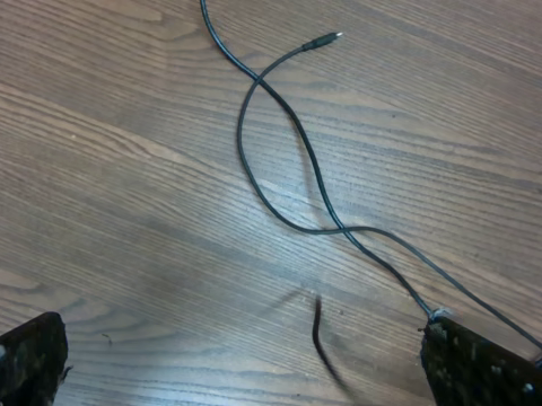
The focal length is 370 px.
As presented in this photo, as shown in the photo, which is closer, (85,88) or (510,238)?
(85,88)

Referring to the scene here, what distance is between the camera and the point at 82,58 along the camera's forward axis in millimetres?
341

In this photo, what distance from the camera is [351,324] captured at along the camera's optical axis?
0.367 metres

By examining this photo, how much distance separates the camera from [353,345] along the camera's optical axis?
1.200 feet

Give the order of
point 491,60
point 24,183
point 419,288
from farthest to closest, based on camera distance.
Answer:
point 491,60
point 419,288
point 24,183

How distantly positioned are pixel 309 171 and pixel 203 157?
105 millimetres

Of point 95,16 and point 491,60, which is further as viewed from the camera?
point 491,60

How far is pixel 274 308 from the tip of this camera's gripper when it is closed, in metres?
0.270

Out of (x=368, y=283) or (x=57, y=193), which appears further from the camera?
(x=368, y=283)

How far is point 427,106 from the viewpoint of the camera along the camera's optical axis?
1.282 feet

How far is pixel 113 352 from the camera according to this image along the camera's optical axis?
0.331m

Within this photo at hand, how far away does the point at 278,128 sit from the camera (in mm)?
365

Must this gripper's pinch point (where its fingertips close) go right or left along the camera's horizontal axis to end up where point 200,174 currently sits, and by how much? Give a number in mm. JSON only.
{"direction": "left", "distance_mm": 61}

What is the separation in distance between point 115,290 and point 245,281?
0.401 ft

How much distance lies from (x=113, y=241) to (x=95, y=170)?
70 mm

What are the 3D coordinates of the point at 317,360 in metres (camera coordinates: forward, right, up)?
(0.360, 0.045, -0.154)

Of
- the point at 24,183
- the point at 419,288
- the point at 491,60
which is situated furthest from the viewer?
the point at 491,60

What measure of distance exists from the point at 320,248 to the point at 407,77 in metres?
0.200

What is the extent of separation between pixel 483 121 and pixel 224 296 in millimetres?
325

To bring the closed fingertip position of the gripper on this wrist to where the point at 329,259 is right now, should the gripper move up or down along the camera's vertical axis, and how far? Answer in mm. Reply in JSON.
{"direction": "down", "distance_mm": 22}

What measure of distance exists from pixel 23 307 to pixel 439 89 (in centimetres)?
46.4

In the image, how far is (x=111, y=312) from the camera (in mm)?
333

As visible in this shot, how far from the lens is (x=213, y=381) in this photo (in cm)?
34.4

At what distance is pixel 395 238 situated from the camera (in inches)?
14.87

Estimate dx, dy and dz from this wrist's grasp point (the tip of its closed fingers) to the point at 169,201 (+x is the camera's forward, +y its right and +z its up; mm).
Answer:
(251, -90, 35)

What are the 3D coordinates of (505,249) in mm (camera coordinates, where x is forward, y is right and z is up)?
(395, 243, -49)

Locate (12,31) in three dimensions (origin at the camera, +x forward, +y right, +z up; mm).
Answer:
(332, -246, 165)
